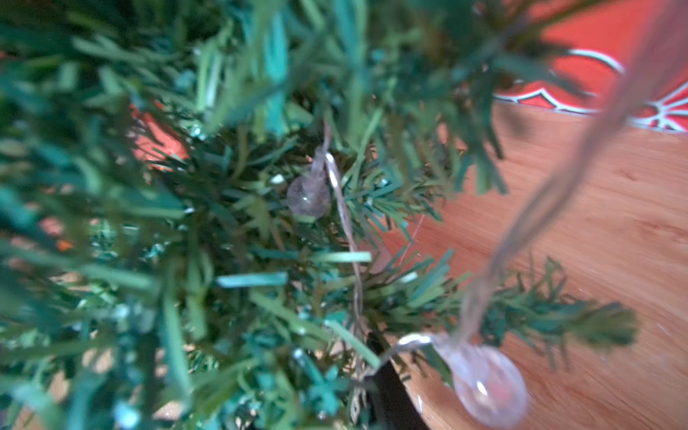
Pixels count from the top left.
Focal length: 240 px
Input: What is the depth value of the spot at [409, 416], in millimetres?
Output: 60 millimetres, roughly.
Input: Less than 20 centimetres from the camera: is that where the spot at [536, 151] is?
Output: Nope.
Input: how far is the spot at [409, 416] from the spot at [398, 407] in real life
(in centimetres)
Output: Roughly 0.3 centimetres in a straight line.
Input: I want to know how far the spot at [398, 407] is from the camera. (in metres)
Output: I'd say 0.063 metres.
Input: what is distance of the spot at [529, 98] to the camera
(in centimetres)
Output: Approximately 39.1 centimetres.
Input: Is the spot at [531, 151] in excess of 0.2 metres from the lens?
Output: Yep.
